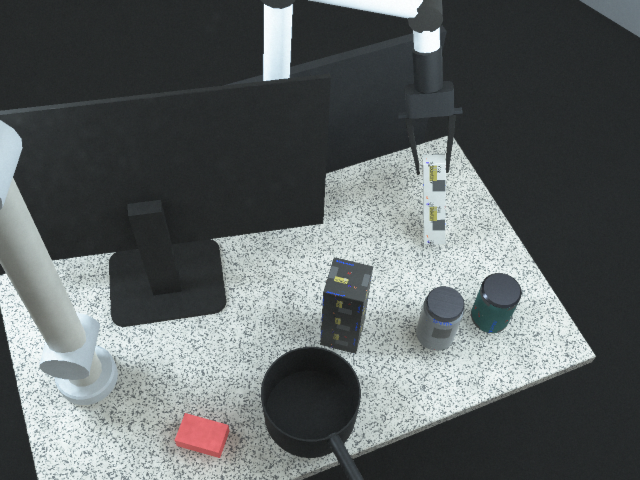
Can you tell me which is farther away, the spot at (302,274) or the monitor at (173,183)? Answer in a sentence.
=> Of the spot at (302,274) and the monitor at (173,183), the one sitting further away is the spot at (302,274).
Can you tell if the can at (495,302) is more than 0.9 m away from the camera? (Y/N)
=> Y
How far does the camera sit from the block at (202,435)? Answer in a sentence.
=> The estimated depth of the block at (202,435) from the camera is 1.34 m.
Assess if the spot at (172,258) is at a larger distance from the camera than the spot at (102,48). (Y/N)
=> N
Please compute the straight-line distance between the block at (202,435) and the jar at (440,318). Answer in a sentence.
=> Measured in 3D, the distance from the block at (202,435) to the jar at (440,318) is 0.46 m.
